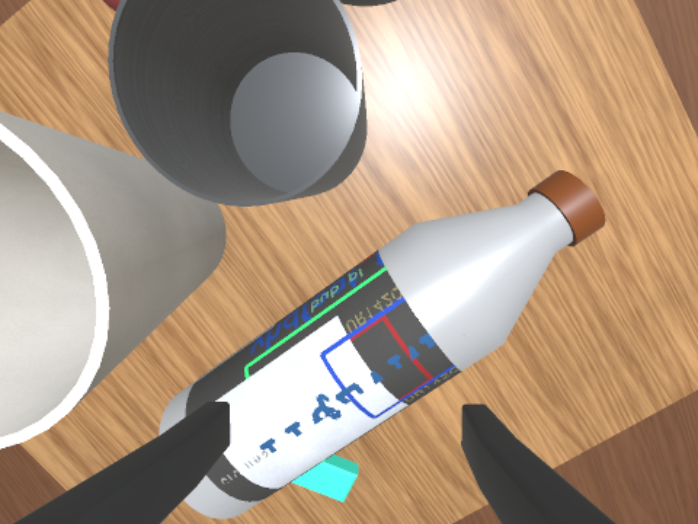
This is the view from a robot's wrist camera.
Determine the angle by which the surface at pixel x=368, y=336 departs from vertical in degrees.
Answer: 68
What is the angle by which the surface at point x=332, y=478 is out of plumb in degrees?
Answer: 89
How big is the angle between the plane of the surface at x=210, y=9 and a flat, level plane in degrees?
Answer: 90
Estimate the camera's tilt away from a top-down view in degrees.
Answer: 12
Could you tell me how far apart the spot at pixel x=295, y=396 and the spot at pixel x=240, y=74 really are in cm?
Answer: 14.0
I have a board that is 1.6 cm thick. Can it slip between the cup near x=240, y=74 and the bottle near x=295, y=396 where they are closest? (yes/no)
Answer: Yes
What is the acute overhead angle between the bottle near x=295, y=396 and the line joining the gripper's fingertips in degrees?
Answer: 36
